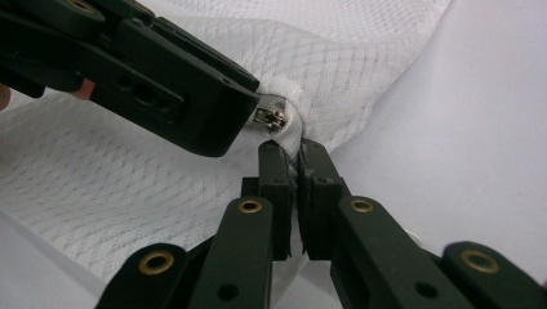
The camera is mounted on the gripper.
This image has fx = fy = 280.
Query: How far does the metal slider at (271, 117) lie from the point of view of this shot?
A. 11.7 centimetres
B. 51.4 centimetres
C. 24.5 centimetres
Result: A.
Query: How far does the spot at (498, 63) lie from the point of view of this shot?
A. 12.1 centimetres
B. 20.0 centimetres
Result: B.
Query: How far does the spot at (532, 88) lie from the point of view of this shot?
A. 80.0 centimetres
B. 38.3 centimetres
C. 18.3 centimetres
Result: C.
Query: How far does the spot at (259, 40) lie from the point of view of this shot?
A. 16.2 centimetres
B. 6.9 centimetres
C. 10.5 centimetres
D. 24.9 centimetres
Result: A.
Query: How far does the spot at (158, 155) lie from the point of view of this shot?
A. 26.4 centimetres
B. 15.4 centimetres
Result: B.
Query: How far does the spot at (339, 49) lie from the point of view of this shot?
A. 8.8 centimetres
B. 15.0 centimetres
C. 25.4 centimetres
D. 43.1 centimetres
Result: B.
